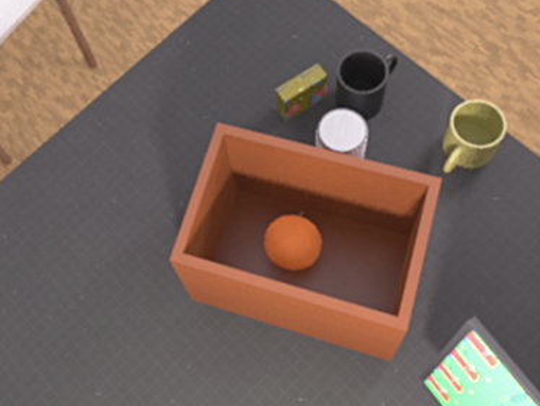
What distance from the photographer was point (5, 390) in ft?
3.950

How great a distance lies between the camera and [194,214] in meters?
1.051

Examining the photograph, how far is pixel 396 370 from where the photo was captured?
1.195 metres

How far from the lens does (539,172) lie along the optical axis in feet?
4.216

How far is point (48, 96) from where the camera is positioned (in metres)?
2.318

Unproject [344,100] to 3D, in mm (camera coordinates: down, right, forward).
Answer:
(-162, 116, 1279)

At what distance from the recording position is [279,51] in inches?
54.21

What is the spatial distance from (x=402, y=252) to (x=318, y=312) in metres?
0.250

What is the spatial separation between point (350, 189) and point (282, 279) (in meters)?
0.187

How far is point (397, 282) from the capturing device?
123.4 centimetres

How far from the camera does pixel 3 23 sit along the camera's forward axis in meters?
1.870

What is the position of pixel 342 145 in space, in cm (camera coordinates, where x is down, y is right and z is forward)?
(-8.5, 10.5, 119.4)

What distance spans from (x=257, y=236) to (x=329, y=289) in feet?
0.444

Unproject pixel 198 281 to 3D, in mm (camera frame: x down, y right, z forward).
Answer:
(104, -97, 1098)

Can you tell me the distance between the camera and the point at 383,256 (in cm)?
124.8
